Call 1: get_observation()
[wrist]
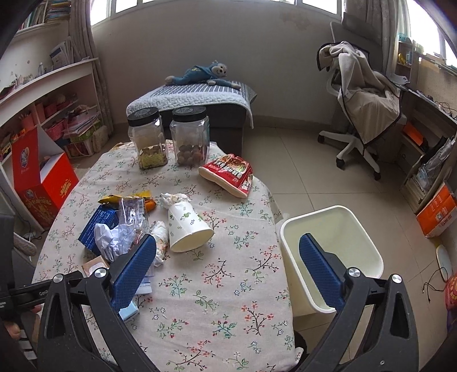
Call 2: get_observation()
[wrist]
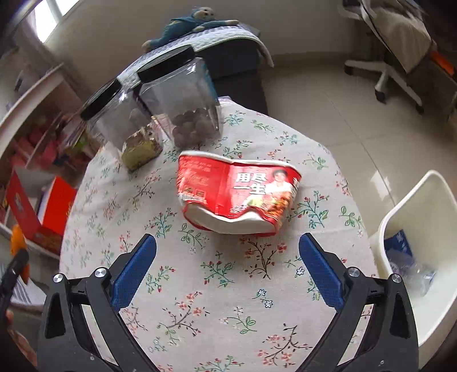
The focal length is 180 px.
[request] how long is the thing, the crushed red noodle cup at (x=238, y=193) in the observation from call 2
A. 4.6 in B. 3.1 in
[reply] A. 4.6 in
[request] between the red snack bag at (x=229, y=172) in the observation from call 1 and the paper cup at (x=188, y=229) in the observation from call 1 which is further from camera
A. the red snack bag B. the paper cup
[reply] A. the red snack bag
